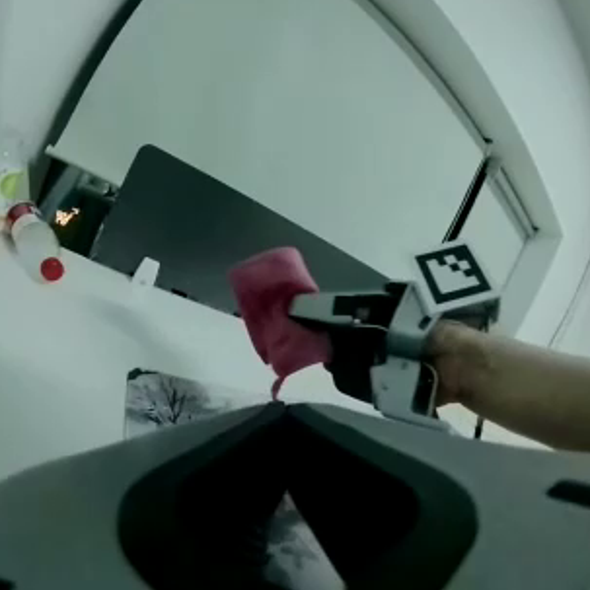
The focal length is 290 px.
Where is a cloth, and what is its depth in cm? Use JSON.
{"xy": [273, 277], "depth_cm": 31.2}
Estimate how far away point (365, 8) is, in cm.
71.3
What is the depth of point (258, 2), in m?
0.61
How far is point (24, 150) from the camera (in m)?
0.50
